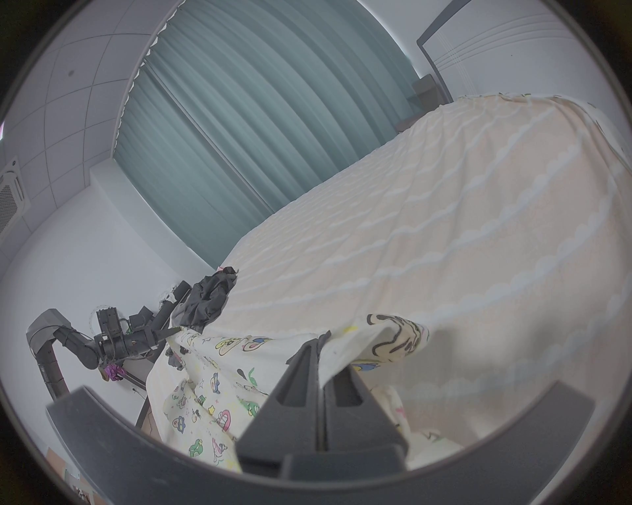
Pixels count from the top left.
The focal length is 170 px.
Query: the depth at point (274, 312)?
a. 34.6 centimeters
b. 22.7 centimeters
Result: a
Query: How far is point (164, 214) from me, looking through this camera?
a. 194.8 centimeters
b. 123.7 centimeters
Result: a
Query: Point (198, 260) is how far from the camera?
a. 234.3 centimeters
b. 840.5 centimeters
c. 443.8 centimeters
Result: a
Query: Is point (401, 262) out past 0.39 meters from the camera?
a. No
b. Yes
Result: a
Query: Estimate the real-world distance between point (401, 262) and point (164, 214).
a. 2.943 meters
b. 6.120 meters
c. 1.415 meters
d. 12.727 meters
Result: a
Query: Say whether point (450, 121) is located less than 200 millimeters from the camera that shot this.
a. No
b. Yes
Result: a
